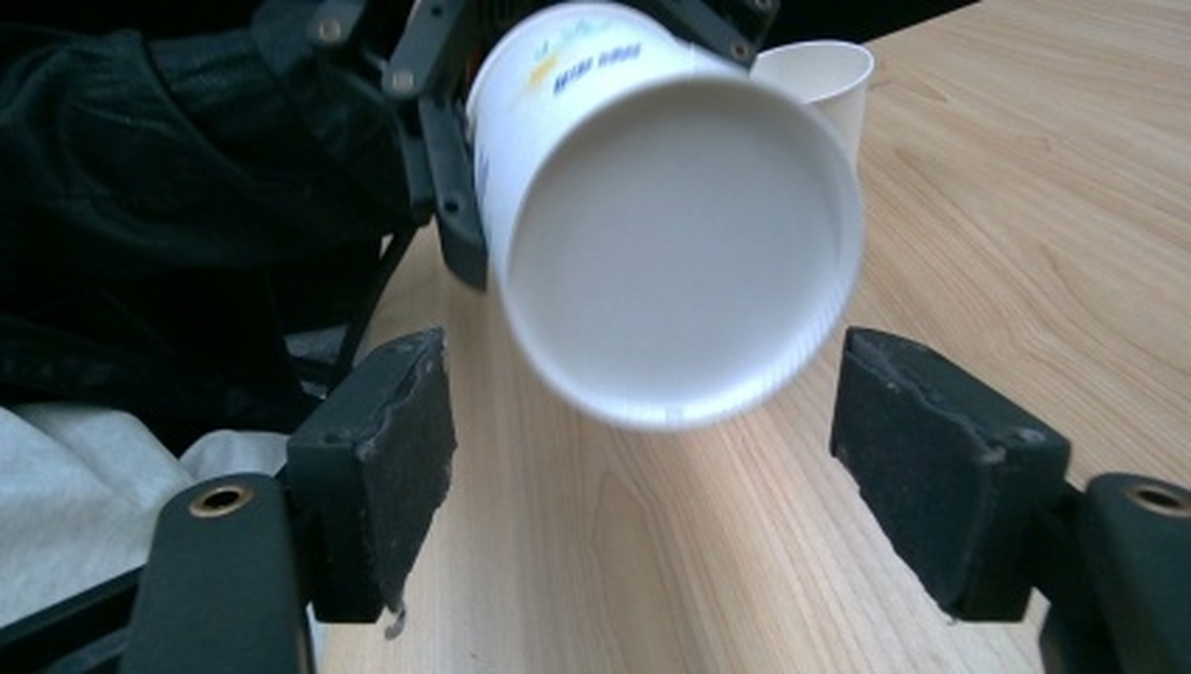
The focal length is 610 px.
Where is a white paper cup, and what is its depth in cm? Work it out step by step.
Pixel: (667, 189)
Edges: (552, 385), (730, 66)
Apparent size = √((730 - 552)² + (385 - 66)²) = 365 px
Actual size ≈ 5.2 cm
Depth = focal length · actual size / apparent size = 610 · 5.2 / 365 = 8.7 cm
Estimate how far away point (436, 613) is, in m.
0.236
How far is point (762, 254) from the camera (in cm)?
9.7
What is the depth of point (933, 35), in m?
0.467
